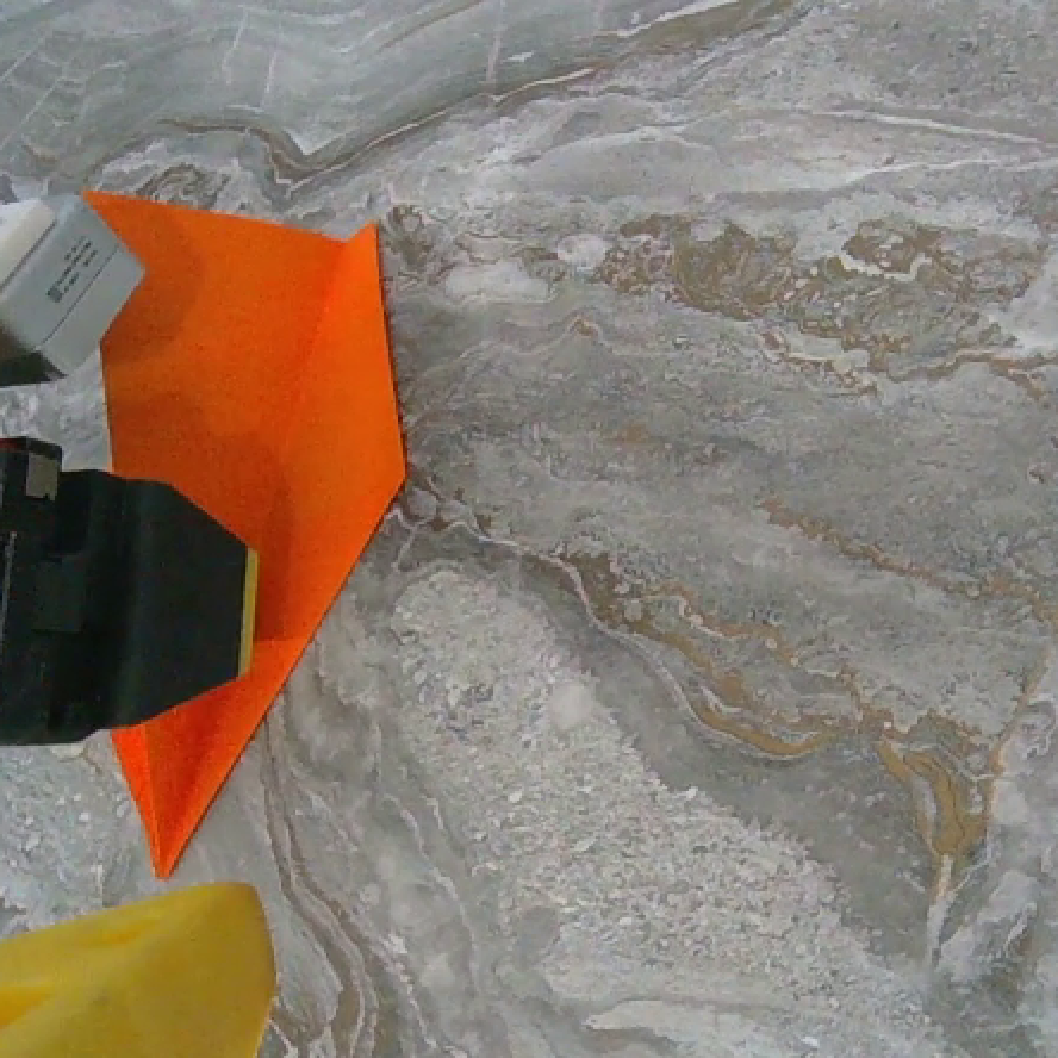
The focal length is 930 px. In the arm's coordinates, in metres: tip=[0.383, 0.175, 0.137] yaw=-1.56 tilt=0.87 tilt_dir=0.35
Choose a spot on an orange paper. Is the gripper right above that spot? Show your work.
Orange paper: pixel (249, 380)
Where the gripper would land: (886, 921)
Offset right in the image: about -0.172 m
Offset up in the image: about 0.160 m
Image right, in the arm's axes = (cos(yaw), sin(yaw)) = (cos(-1.56), sin(-1.56)) = (0.011, -1.000)
Image up, in the arm's axes = (-sin(yaw), cos(yaw)) = (1.000, 0.011)
Move = offset right * image right + offset up * image up = -0.172 * (0.011, -1.000) + 0.160 * (1.000, 0.011) = (0.158, 0.174) m
Goal = tip + move = (0.383, 0.175) + (0.158, 0.174) = (0.541, 0.349) m
Distance to move = sqrt(0.158^2 + 0.174^2) = 0.235 m
Lined up (within 0.02 m)? 0.235 >= 0.02, so no
